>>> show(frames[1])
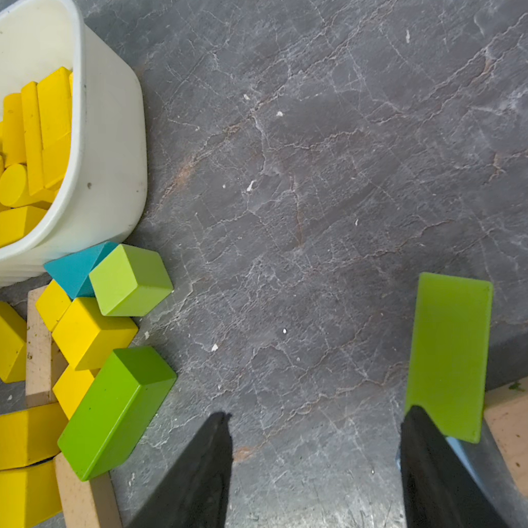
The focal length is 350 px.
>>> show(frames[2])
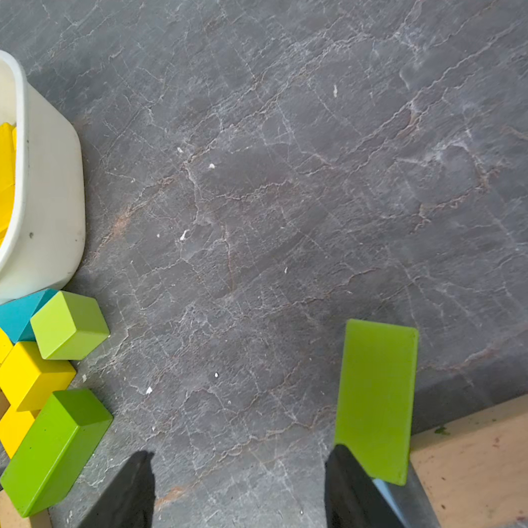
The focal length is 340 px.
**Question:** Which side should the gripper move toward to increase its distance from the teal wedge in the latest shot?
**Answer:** right

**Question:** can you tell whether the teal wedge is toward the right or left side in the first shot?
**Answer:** left

